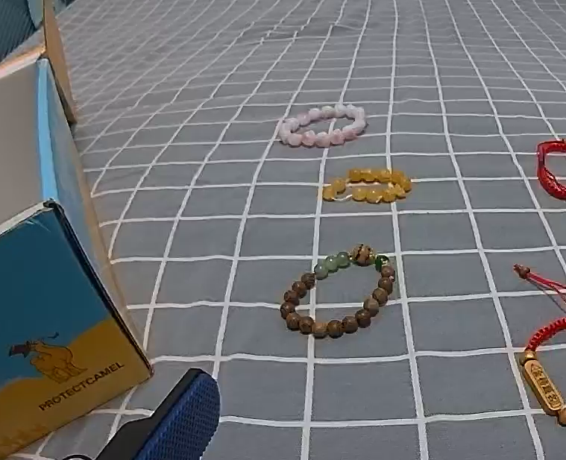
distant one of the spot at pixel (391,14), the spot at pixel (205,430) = spot at pixel (391,14)
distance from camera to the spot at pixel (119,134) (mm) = 453
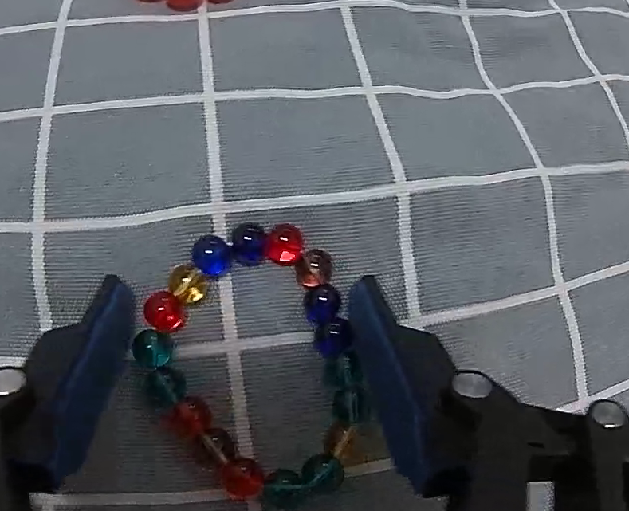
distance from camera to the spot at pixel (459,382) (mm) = 83
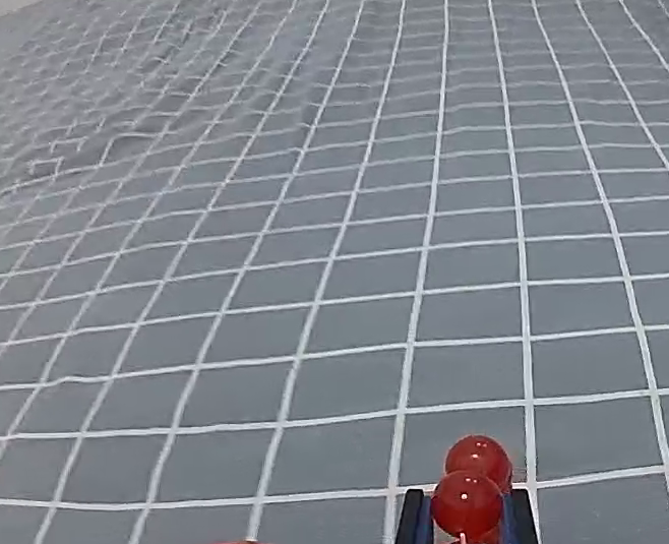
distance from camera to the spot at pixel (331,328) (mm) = 289
